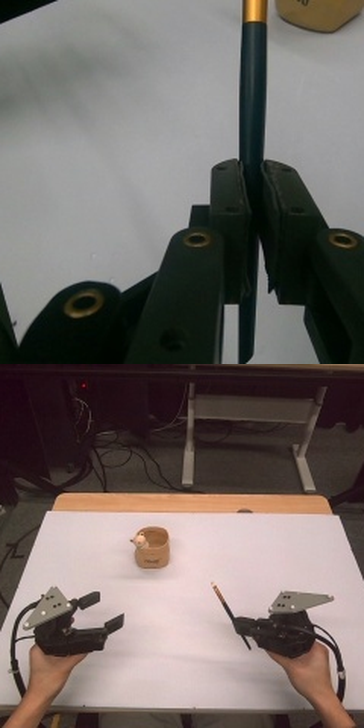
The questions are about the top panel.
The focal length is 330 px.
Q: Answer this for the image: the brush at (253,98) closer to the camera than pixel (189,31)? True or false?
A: True.
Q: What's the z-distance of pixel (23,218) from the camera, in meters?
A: 0.240 meters.
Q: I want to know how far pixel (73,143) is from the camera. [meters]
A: 0.273 meters.
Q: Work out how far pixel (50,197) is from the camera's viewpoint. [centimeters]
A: 24.4 centimeters.
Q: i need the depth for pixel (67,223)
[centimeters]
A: 22.7 centimeters.
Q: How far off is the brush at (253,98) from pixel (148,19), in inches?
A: 13.3 inches.
